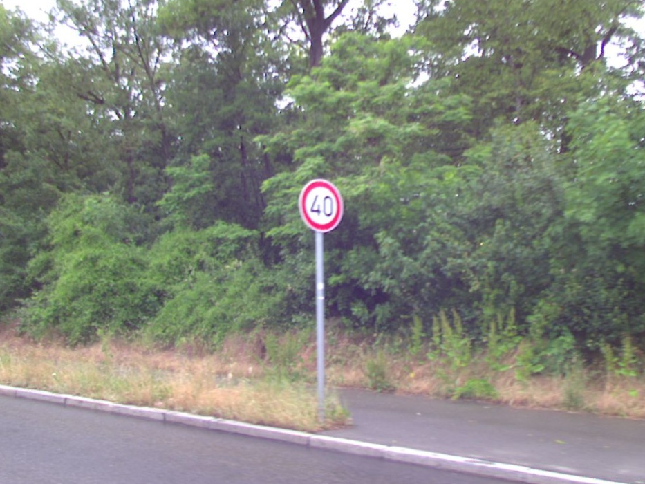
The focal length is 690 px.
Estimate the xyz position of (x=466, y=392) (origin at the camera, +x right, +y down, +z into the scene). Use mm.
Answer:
(2214, 2245, 10568)

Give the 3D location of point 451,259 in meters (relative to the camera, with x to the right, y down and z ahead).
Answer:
(2.32, 0.32, 12.44)

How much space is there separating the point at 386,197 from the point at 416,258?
1.30 meters

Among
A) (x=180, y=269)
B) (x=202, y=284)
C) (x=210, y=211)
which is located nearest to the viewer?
(x=202, y=284)

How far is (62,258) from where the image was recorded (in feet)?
69.3

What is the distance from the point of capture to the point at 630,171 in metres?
10.7

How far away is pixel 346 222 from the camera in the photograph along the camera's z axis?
8.15m

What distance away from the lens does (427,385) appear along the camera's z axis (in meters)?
11.6

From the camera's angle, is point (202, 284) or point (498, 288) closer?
point (498, 288)

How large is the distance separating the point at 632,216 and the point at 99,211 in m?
16.1

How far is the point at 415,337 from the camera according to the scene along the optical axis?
13.1 meters

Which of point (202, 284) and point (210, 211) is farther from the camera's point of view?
point (210, 211)

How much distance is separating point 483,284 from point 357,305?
2484 mm

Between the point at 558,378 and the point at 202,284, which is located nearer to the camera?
the point at 558,378

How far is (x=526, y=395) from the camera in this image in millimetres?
10514

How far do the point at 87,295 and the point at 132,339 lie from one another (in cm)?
176

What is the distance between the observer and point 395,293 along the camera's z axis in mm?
13464

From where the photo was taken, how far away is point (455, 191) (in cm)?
1356

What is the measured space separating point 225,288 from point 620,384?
383 inches

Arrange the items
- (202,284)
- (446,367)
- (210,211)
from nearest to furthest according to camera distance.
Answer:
(446,367) → (202,284) → (210,211)

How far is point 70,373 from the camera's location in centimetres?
1082

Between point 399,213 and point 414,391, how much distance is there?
3.54 meters

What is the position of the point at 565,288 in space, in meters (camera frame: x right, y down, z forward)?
(4.10, 0.77, 11.73)
